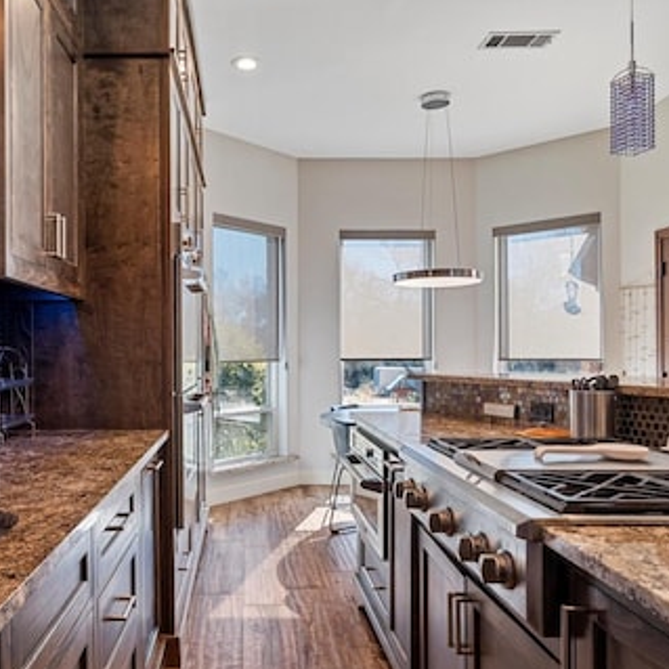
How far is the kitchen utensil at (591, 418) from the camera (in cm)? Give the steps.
Opposite edges: (591, 388), (591, 441)
Physical size: about 17.1 cm
Size in the image = 441 - 388 = 53 px
Focal length: about 630 px
Distance = focal length * physical size / size in the image = 630 * 17.1 / 53 = 203.3 cm
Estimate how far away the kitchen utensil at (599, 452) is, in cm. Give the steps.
Opposite edges: (535, 449), (649, 452)
Physical size: about 29.1 cm
Size in the image = sqrt((649 - 535)^2 + (452 - 449)^2) = 114 px
Distance = focal length * physical size / size in the image = 630 * 29.1 / 114 = 160.8 cm
